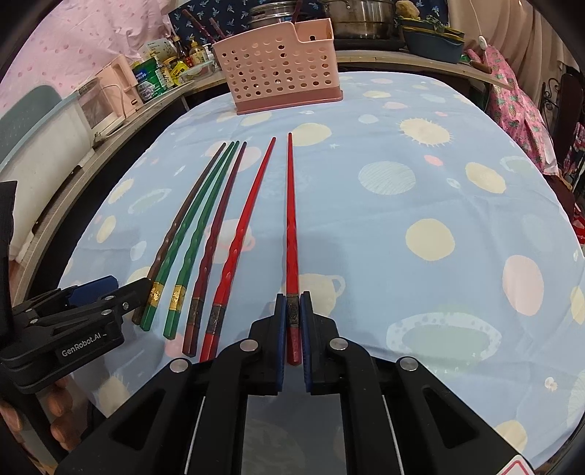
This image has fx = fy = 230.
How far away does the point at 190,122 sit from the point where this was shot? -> Roughly 40.2 centimeters.
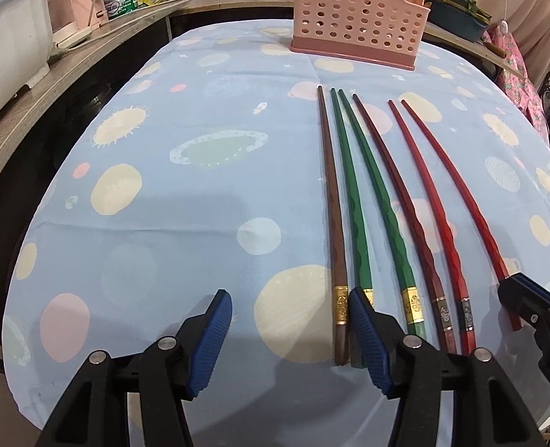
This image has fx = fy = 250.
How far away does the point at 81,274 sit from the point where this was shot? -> Roughly 12.8 centimeters.
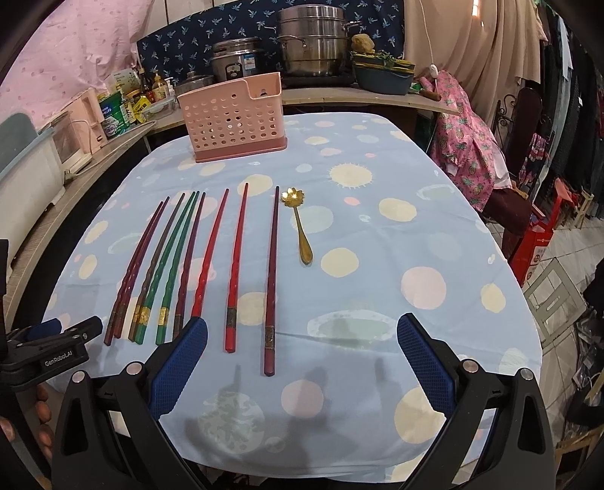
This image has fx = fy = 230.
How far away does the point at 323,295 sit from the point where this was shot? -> Roughly 19.8 centimeters.
